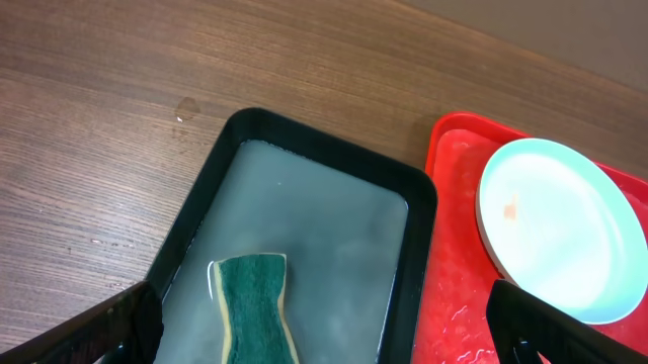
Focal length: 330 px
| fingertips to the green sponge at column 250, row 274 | 15 centimeters |
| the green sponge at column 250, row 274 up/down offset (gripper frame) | 9 centimeters down |
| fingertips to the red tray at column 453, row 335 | 23 centimeters |
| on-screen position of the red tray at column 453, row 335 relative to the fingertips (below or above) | below |
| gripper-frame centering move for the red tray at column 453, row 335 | 11 centimeters right / 16 centimeters down |
